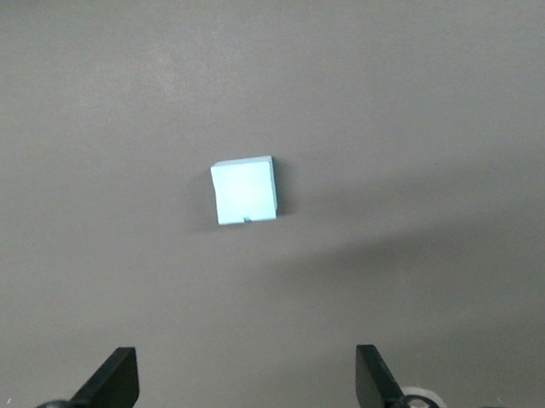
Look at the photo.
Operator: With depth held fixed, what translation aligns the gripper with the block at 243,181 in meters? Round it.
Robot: left by 0.02 meters, up by 0.09 meters
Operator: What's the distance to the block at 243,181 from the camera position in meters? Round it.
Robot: 0.37 meters
